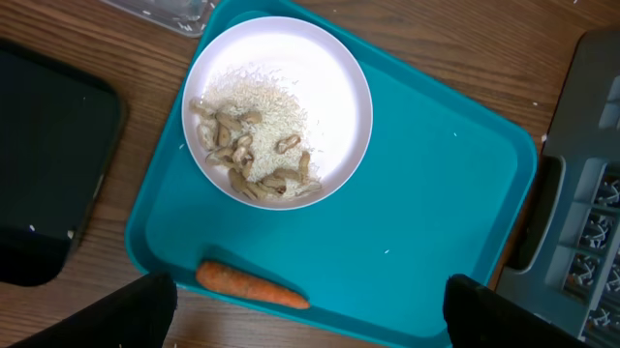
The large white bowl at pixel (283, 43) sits 27.0 cm from the gripper's fingertips.
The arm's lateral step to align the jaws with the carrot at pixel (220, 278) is 8.8 cm to the left.
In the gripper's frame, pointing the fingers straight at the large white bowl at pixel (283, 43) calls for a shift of 2.7 cm to the left and 5.3 cm up.
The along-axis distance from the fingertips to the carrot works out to 16.1 cm.
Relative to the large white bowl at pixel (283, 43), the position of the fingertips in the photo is lower.
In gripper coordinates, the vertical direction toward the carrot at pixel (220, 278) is down.
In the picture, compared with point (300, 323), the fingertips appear higher.
